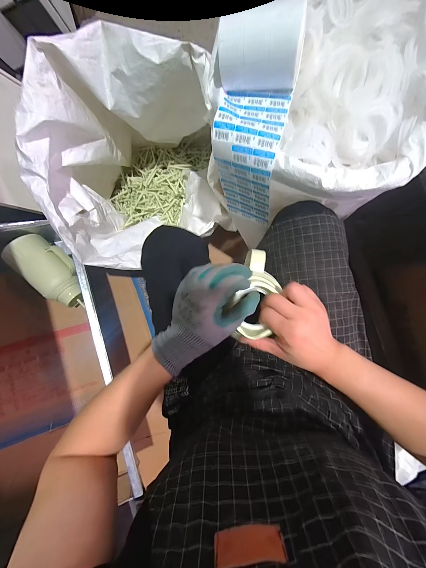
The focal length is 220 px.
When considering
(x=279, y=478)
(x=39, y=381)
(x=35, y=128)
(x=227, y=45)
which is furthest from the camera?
(x=39, y=381)

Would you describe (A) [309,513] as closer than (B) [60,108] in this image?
Yes

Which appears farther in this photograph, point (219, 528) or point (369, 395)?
point (369, 395)

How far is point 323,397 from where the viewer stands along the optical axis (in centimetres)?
34.9

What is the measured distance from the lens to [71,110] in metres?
0.604

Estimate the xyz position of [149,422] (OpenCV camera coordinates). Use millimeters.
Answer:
(-273, 595, 943)

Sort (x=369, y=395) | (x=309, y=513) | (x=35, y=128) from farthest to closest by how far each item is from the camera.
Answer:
1. (x=35, y=128)
2. (x=369, y=395)
3. (x=309, y=513)

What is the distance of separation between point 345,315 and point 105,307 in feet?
2.775

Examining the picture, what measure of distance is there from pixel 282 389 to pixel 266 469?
140mm

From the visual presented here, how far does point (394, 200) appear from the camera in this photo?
0.760 meters

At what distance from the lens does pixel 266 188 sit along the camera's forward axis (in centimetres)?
38.9

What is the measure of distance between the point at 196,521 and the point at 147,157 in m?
1.166

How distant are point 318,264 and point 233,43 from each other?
0.345 metres

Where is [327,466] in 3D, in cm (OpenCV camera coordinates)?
(11.3, 18.0, 21.7)

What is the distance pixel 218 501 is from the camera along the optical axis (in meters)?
0.205

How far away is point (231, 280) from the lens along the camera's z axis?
28.2 cm

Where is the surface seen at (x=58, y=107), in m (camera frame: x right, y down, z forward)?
(-0.406, -0.463, 0.579)

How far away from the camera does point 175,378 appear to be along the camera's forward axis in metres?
0.420

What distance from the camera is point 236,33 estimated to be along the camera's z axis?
11.80 inches

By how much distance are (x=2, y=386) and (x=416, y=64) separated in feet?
4.230

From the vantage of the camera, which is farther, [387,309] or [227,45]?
[387,309]

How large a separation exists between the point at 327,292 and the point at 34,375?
3.212 feet

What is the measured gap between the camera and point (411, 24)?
1.023 ft
